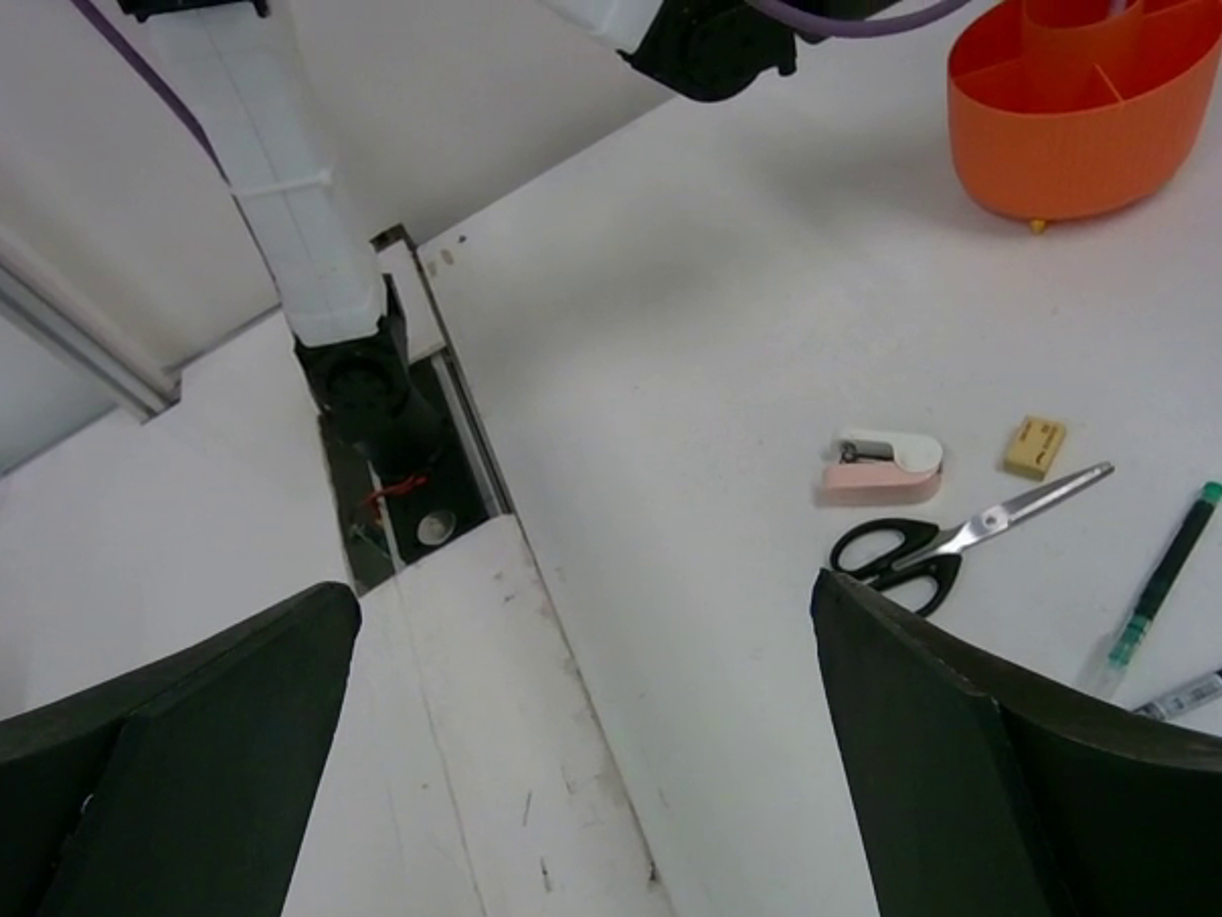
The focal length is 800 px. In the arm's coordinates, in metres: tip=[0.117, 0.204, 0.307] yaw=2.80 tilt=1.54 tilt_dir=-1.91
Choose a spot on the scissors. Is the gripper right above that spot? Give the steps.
Scissors: at (927, 555)
Going straight down, the gripper lands at: (814, 899)
Gap right in the image ~ 0.089 m
Gap up in the image ~ 0.161 m
Image right, in the arm's axes = (cos(yaw), sin(yaw)) = (cos(2.80), sin(2.80)) = (-0.942, 0.335)
Image up, in the arm's axes = (-sin(yaw), cos(yaw)) = (-0.335, -0.942)
Move = gap right * image right + gap up * image up = 0.089 * (-0.942, 0.335) + 0.161 * (-0.335, -0.942) = (-0.138, -0.122) m
New position = tip + move = (0.117, 0.204) + (-0.138, -0.122) = (-0.021, 0.082) m
Length of the move = sqrt((-0.138)**2 + (-0.122)**2) = 0.184 m
Lined up (within 0.02 m)? 0.184 >= 0.02, so no
